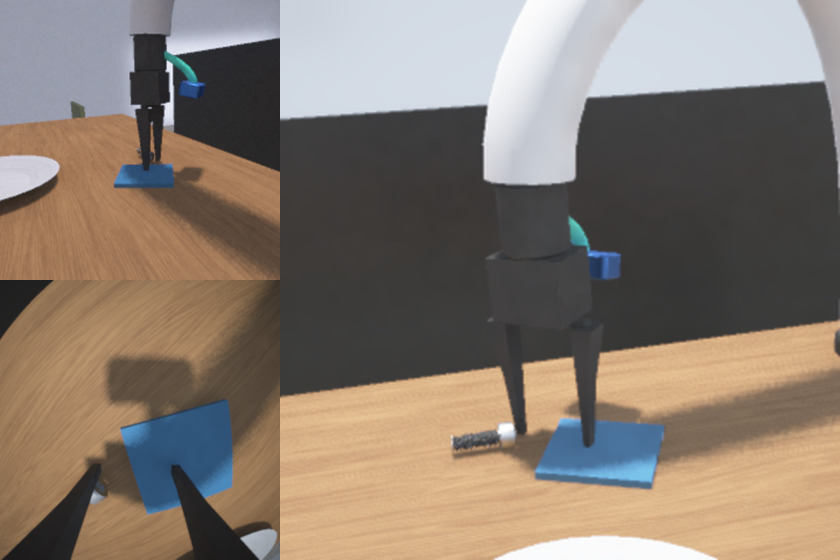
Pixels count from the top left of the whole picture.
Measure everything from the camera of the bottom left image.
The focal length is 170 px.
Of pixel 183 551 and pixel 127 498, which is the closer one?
pixel 127 498

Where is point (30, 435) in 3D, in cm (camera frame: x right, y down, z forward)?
(-11.0, 1.6, 14.2)

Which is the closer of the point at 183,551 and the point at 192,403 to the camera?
the point at 192,403

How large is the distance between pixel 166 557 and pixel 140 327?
30.9 centimetres

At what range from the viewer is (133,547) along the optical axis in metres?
0.184

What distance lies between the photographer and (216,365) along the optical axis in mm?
137

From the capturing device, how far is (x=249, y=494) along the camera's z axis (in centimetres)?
17.6

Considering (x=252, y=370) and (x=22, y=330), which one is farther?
(x=252, y=370)

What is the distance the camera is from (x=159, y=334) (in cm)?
12.9

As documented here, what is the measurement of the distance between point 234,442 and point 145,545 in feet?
0.580

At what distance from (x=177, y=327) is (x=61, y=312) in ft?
0.353

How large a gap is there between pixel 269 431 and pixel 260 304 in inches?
5.95

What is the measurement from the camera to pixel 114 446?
149mm

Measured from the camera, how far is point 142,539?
0.181 metres

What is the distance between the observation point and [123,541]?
18.0cm

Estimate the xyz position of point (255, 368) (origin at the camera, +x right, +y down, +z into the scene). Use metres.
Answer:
(0.122, -0.054, 0.139)

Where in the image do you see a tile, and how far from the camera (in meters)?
(183, 446), 0.144 meters

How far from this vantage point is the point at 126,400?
0.140 m
